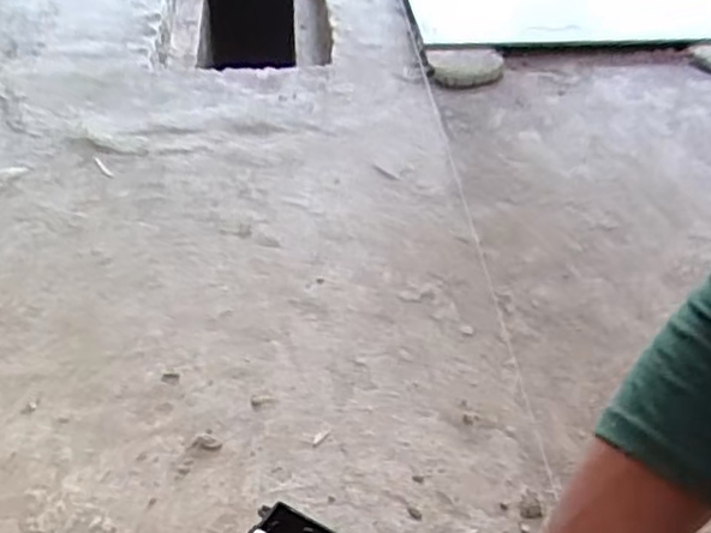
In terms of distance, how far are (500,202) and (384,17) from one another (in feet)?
1.98

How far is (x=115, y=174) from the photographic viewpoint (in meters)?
1.07

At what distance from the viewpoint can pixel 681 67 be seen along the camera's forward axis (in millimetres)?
1331

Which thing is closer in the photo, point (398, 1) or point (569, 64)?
point (569, 64)

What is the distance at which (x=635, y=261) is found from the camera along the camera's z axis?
933mm

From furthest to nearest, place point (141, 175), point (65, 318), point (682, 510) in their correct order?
point (141, 175) → point (65, 318) → point (682, 510)

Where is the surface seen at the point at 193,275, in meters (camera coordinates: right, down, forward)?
(-0.191, 0.015, 0.906)

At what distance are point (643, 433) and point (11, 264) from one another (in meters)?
0.78

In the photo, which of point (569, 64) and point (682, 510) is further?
point (569, 64)

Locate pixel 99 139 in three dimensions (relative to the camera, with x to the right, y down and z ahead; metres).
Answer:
(-0.366, -0.174, 1.129)

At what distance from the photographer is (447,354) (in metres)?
0.81

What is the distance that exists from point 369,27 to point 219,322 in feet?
2.61

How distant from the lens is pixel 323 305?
0.87 metres

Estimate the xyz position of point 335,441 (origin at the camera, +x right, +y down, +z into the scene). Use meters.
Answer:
(-0.019, 0.171, 0.715)

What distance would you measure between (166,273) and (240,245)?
9.8 cm

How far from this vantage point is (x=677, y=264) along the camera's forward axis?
3.068ft

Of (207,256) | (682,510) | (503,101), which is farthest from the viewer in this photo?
(503,101)

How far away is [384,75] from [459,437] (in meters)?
0.76

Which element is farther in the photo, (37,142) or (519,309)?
(37,142)

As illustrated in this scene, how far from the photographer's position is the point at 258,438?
0.71 meters

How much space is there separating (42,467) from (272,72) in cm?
79.1

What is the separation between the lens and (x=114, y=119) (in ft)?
3.85

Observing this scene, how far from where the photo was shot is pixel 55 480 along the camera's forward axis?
680 millimetres
